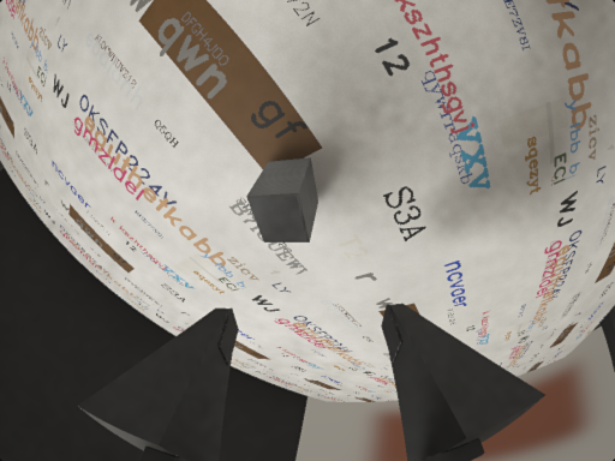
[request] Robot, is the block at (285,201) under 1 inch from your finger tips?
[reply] No.
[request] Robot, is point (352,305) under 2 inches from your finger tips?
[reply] No.
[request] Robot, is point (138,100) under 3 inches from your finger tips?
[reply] No.
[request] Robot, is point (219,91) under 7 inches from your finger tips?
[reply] Yes.
